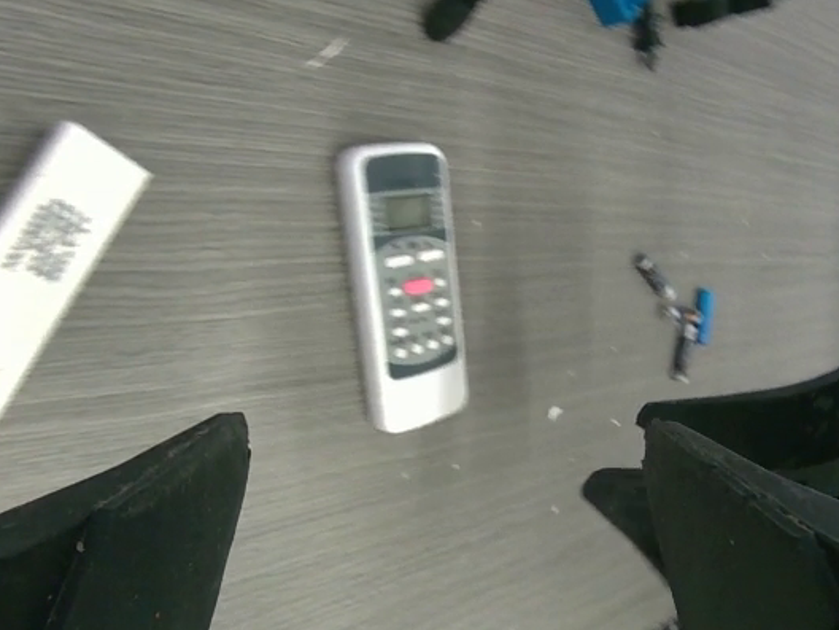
- What's the left-right separation from the fingertips to the blue battery at (701,295), in centimeters? Count left as positive.
= -19.1
- Where's the white plastic remote control at (393,172) relative to the claw, left or right?
= left
- how far forward must the claw go to be level with the blue battery at (701,295)
In centimeters, please.
= 28.3
- Along the approach vector, what's the offset from the TCP to the white plastic remote control at (393,172), in centimeters?
= 17.8
